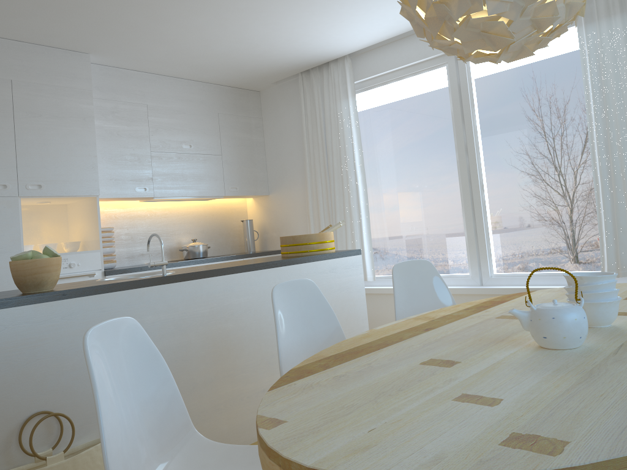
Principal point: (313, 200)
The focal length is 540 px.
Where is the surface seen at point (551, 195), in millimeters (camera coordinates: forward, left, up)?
(3974, -1744, 39)

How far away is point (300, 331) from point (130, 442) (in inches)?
36.5

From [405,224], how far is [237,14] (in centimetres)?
227

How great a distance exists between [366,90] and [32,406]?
3.83 meters

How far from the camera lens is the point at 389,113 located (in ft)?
16.2

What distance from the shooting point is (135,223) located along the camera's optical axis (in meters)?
5.15

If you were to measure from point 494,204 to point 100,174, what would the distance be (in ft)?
10.6

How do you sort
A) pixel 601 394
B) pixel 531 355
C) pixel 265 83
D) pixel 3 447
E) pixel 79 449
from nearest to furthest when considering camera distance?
pixel 601 394, pixel 531 355, pixel 3 447, pixel 79 449, pixel 265 83

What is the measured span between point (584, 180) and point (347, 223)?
80.0 inches

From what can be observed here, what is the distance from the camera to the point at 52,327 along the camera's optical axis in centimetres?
223

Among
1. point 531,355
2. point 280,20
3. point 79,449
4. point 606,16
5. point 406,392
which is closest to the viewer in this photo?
point 406,392

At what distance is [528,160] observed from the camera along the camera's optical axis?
13.4 feet

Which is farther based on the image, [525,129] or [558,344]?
[525,129]

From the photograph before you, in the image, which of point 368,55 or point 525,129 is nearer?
point 525,129

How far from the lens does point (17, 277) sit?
2281 mm

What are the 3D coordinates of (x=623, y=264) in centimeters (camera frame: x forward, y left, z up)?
(347, -198, -41)

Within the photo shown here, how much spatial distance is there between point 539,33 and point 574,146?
8.29ft

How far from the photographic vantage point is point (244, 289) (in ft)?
9.78

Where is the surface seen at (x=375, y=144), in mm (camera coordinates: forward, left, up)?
(5046, -573, 523)

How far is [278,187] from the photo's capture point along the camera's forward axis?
19.1 feet

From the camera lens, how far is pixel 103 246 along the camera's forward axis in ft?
15.1

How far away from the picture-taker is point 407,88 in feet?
15.7

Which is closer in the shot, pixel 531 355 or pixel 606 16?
pixel 531 355
